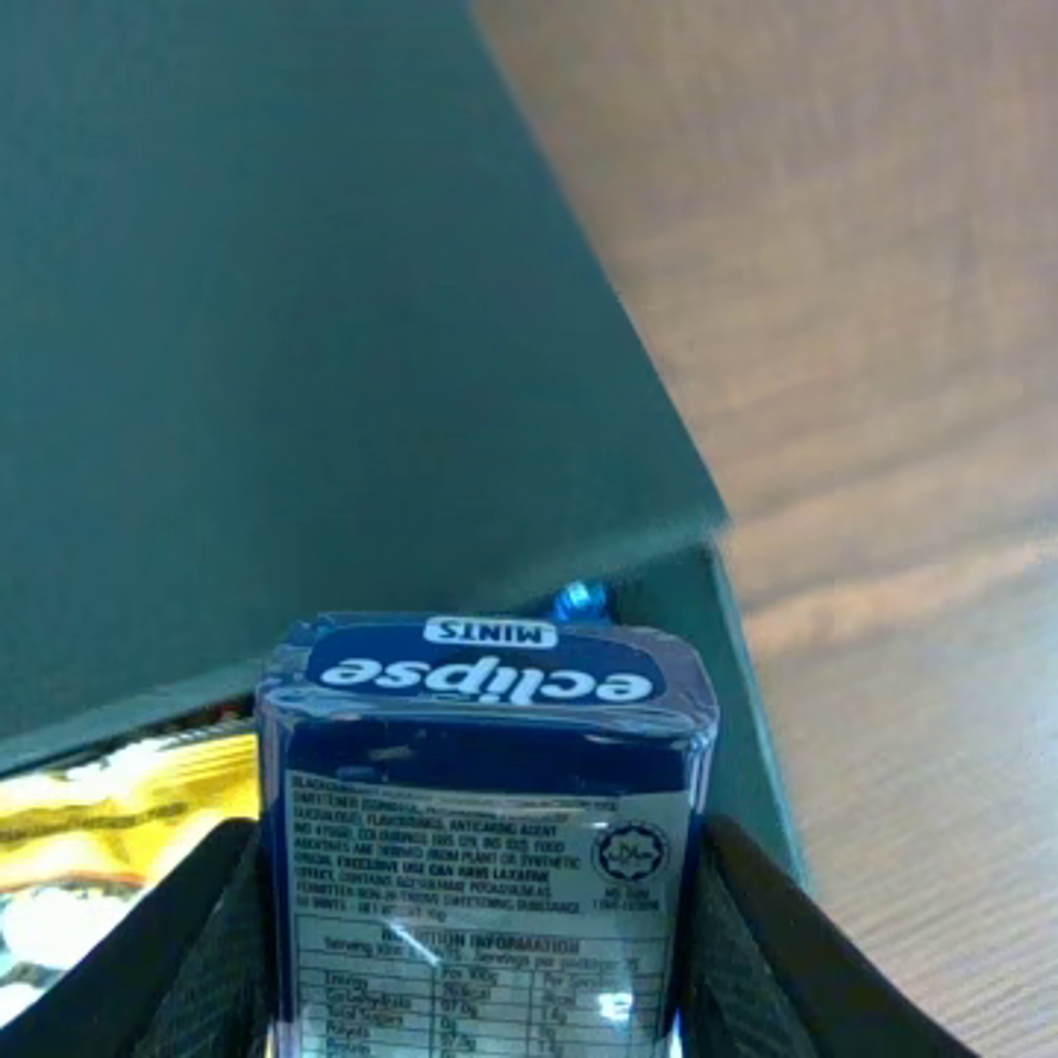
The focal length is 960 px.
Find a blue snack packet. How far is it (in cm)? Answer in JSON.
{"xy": [489, 745], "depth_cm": 7.9}
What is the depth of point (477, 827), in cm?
8.1
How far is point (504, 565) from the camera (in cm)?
17.2
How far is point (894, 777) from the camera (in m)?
0.277
